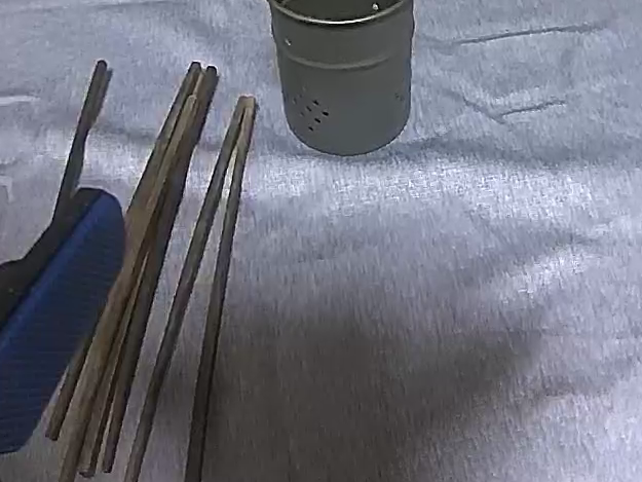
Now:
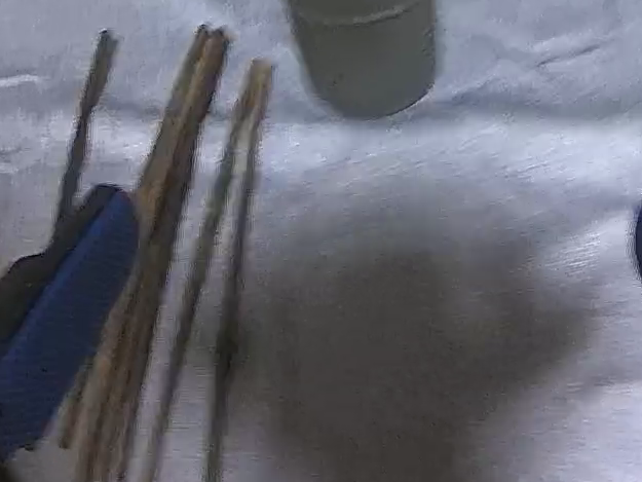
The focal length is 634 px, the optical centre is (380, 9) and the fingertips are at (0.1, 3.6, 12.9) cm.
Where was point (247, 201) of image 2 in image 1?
[232, 223]
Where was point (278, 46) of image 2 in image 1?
[263, 86]
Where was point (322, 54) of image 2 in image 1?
[305, 96]
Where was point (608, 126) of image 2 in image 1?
[560, 172]
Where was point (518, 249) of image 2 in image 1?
[474, 275]
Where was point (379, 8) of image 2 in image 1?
[362, 57]
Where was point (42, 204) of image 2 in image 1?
[39, 215]
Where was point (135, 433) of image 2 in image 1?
[121, 427]
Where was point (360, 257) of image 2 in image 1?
[332, 277]
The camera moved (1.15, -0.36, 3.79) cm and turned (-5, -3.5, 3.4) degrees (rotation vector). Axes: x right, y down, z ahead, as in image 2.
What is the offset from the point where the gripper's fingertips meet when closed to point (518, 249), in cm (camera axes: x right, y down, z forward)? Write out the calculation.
Match in image 1: (474, 275)
Lens distortion: too large to triangulate
Depth ≈ 26.4 cm
Right of the camera ≈ 6.2 cm
Down from the camera ≈ 10.7 cm
Offset = (right, down, depth) − fingertips = (6.2, 10.7, 26.4) − (0.1, 3.6, 12.9) = (6.1, 7.1, 13.5) cm
Would the fingertips close on that exact spot? no
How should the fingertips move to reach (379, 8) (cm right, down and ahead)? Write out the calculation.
Match in image 1: (362, 57)
Lens distortion: small
With the camera's turn undone = (362, 57) rotated by (5, 3.5, -3.4) degrees = (402, 1)
Disparity in x = 402 − 379 = 23 px
Pixels from centre = 402 − 380 = 22 px
Depth = (focal length × move right − pixels from centre × move ahead) / disparity = (634 × 1.15 − 22 × 3.79) / 23 = (729.1 − 83.38) / 23 = 645.72 / 23 = 28.1 cm
Right of the camera = (x − centre x) × depth / focal length = (379 − 380) × 28.1 / 634 = 0.0 cm
Down from the camera = (y − centre y) × depth / focal length = (8 − 9) × 28.1 / 634 = 0.0 cm
Offset = (right, down, depth) − fingertips = (0.0, 0.0, 28.1) − (0.1, 3.6, 12.9) = (-0.1, -3.6, 15.2) cm
Would the fingertips close on that exact spot? no
